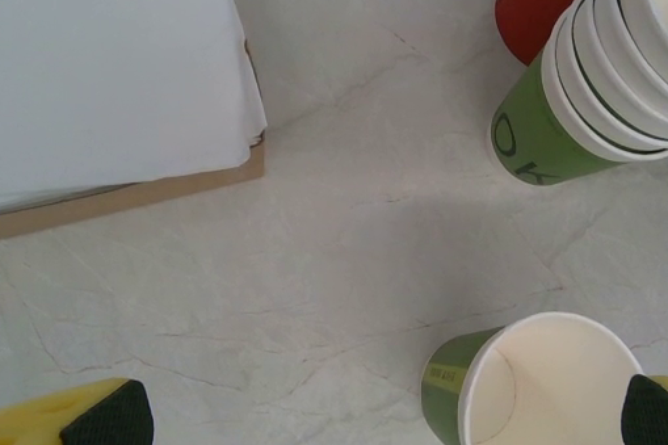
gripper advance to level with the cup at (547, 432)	12.4 cm.
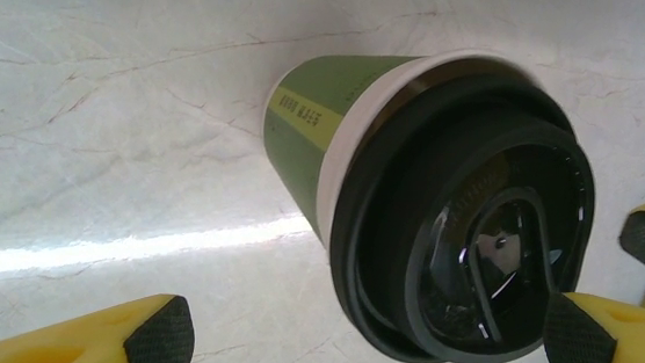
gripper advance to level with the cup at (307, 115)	7.3 cm.
